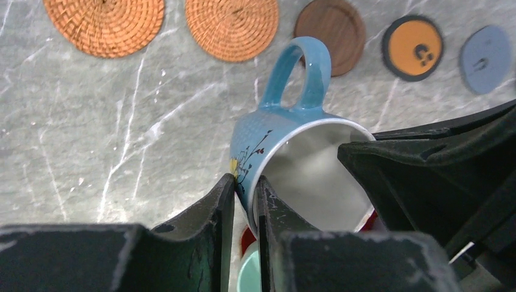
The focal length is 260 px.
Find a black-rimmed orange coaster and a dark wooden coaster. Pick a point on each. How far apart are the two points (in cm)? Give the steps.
Black-rimmed orange coaster: pixel (412, 42), depth ~ 33.2 cm
Dark wooden coaster: pixel (330, 22), depth ~ 30.2 cm
Offset across the image ~ 11.4 cm
Depth offset = 33.2 - 30.2 = 3.0 cm
Total distance = sqrt(offset across the image**2 + depth offset**2) = sqrt(11.4**2 + 3.0**2) = 11.8 cm
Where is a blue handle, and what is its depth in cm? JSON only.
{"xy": [306, 45], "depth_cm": 13.6}
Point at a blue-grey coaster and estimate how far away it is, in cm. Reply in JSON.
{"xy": [486, 62], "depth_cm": 36.0}
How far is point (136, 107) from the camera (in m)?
0.28
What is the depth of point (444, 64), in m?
0.35
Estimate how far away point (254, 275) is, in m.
0.29
